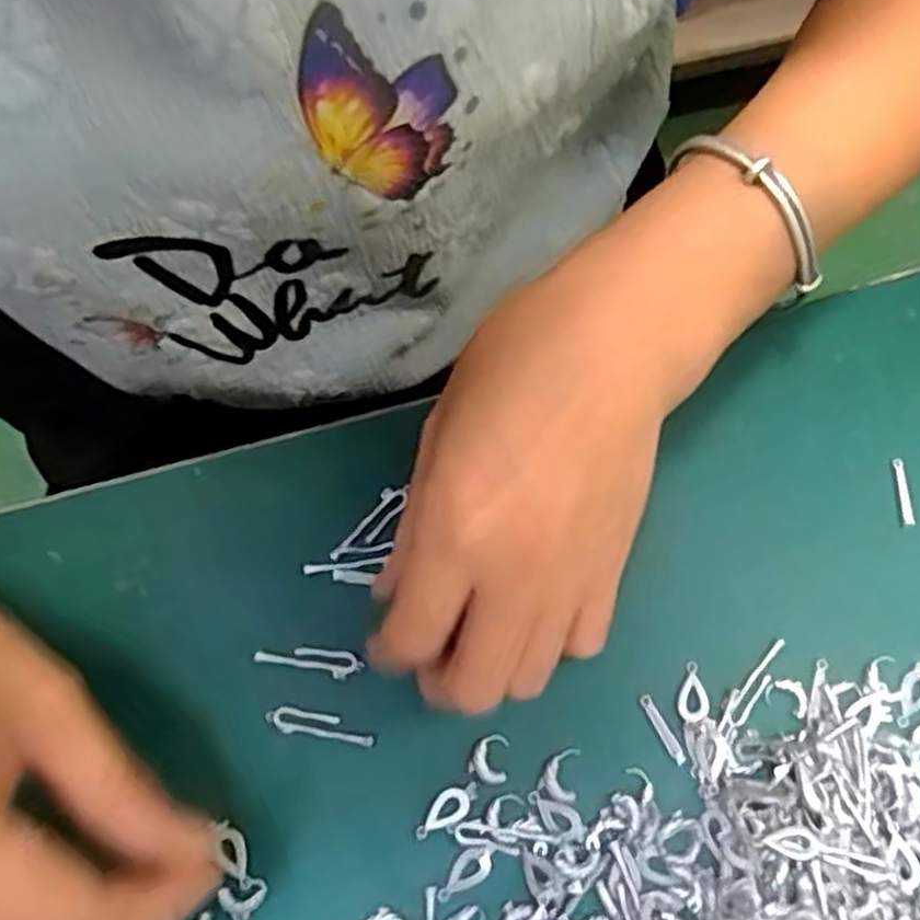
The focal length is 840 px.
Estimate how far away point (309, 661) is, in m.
0.266
